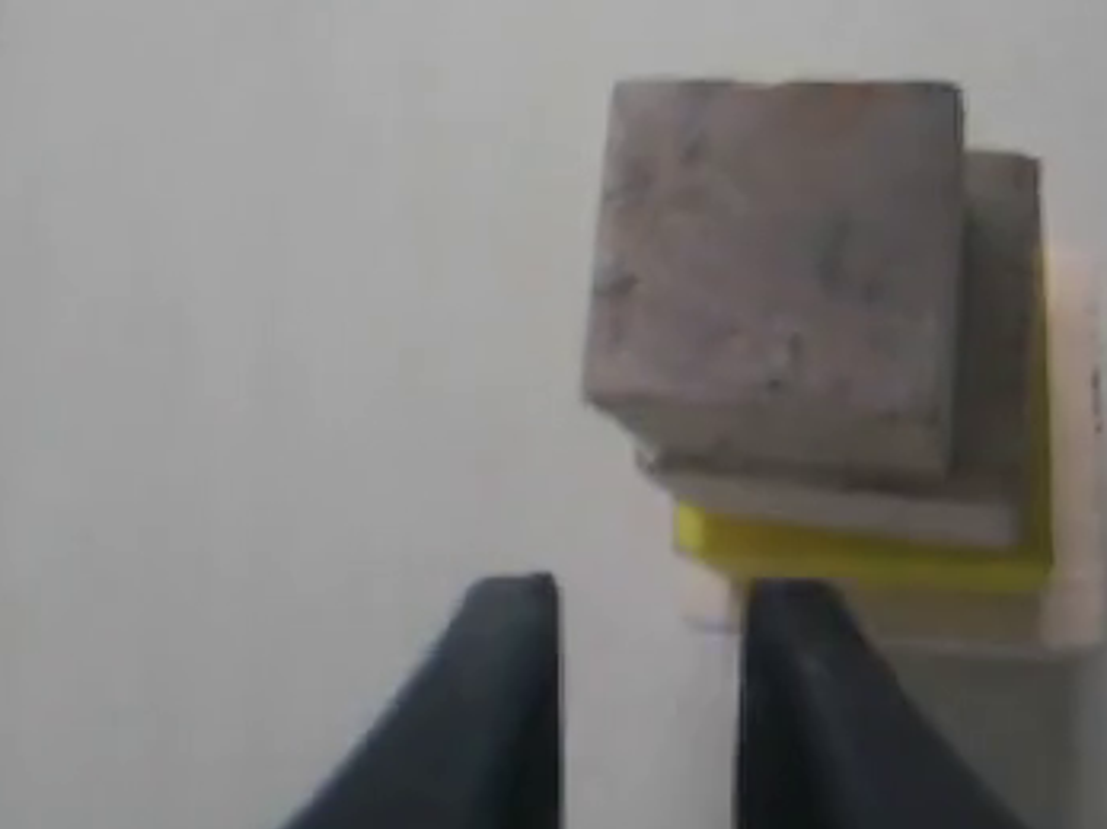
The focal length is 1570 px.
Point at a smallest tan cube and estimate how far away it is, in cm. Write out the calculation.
Pixel: (776, 218)
Edge pixels: (593, 262), (959, 284)
Apparent span = √((959 − 593)² + (284 − 262)²) = 367 px
Physical span ≈ 3.8 cm
Depth = focal length × physical span / apparent span = 1570 × 3.8 / 367 = 16.3 cm
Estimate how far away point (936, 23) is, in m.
0.411
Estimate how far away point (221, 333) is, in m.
0.424
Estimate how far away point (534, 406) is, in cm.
40.3
